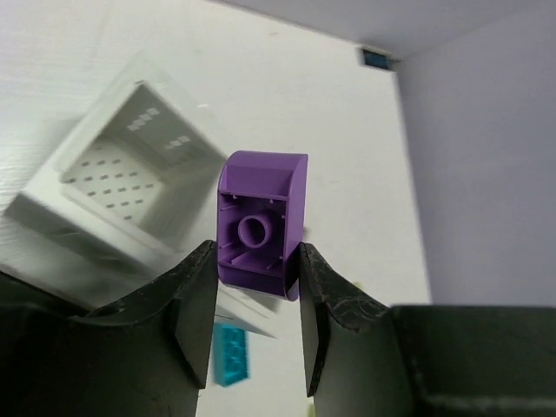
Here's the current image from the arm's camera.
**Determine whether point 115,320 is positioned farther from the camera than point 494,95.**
No.

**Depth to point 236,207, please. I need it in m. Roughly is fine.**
0.14

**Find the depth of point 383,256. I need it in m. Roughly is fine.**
0.60

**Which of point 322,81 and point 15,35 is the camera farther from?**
point 322,81

